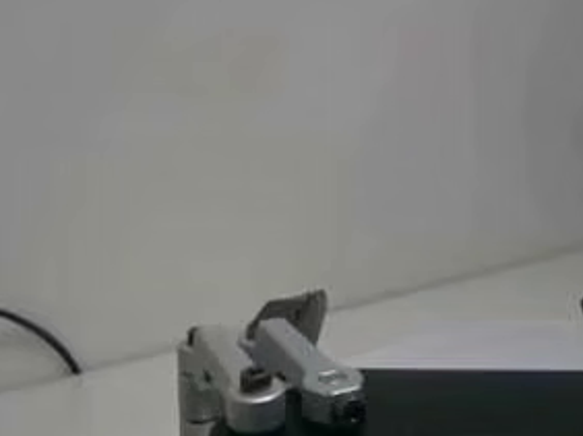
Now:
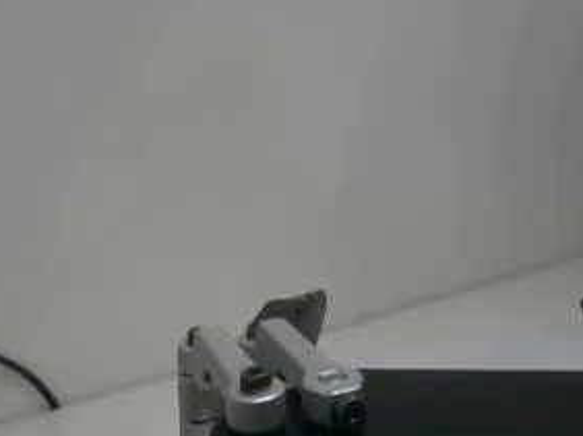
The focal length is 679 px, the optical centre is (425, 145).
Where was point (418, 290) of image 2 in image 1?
[441, 269]
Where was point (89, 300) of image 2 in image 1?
[112, 268]
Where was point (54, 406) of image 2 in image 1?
[75, 370]
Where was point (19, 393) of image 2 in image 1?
[41, 357]
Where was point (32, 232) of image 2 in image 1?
[56, 198]
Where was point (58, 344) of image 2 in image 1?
[81, 310]
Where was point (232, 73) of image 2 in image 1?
[257, 44]
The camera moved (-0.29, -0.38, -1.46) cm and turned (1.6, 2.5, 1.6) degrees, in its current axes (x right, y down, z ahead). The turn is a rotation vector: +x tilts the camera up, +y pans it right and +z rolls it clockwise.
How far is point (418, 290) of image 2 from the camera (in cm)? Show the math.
In image 1: (441, 269)
Lens distortion: small
Without the rotation = (441, 269) rotated by (-1.6, -2.5, -1.6) degrees = (415, 289)
Shift in x = 415 - 418 = -3 px, too small to triangulate
Depth ≈ 69.8 cm
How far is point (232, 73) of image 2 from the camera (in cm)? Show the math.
In image 1: (257, 44)
Lens distortion: small
Without the rotation = (257, 44) rotated by (-1.6, -2.5, -1.6) degrees = (223, 67)
Shift in x = 223 - 232 = -9 px, too small to triangulate
Depth ≈ 63.9 cm
